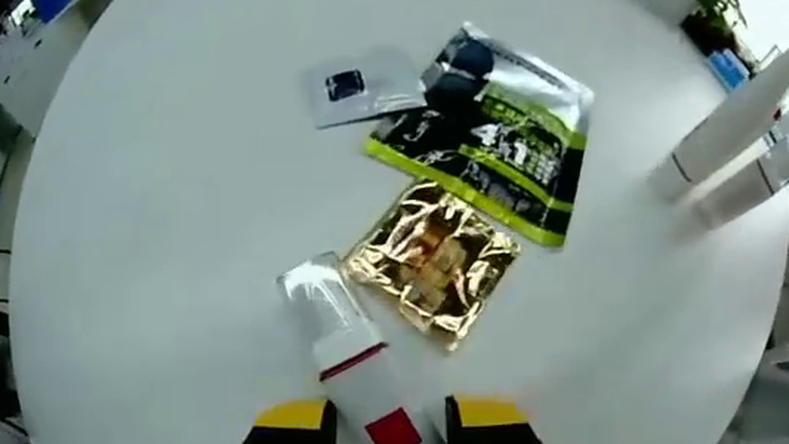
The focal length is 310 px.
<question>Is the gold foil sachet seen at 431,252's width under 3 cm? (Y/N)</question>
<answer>N</answer>
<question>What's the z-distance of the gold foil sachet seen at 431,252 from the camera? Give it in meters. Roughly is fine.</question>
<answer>Approx. 0.14 m</answer>
